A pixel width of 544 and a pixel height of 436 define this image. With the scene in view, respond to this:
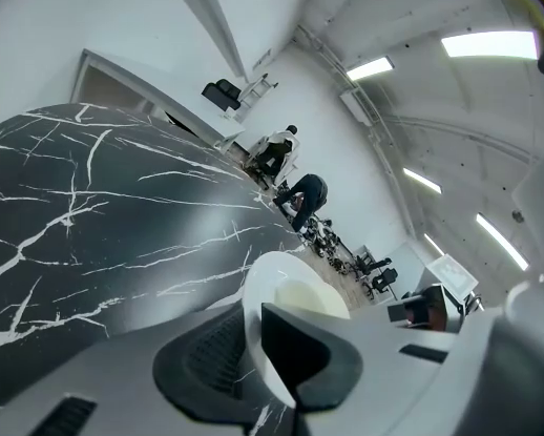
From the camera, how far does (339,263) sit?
3.43 m

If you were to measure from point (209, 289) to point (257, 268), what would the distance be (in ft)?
0.30

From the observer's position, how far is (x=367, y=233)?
18.129ft

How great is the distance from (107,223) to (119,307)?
0.10 meters

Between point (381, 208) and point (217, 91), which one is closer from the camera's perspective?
point (217, 91)

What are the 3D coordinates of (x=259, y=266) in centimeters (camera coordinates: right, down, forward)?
(-1.1, 4.4, 14.1)

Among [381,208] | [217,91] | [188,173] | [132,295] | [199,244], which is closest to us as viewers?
[132,295]

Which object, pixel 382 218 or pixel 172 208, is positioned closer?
pixel 172 208

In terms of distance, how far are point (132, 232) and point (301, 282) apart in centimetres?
20.2

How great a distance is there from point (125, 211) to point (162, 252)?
0.07 meters

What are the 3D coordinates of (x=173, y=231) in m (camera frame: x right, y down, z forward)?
(-0.136, 0.018, 0.194)

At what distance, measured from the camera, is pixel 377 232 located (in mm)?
5528

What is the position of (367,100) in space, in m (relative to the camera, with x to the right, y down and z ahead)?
(2.187, -2.643, 2.931)

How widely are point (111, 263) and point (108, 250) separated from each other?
1.5cm

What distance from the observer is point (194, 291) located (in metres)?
0.16

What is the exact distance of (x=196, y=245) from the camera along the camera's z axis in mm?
211

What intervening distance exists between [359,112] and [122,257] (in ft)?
15.73

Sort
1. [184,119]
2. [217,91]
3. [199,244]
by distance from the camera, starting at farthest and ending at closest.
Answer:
[217,91], [184,119], [199,244]

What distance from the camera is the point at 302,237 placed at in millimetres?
2921

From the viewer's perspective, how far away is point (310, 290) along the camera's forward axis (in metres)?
0.15

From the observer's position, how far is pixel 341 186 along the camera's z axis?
464.2cm

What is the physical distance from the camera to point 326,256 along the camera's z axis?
3.39m

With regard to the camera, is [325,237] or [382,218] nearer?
[325,237]
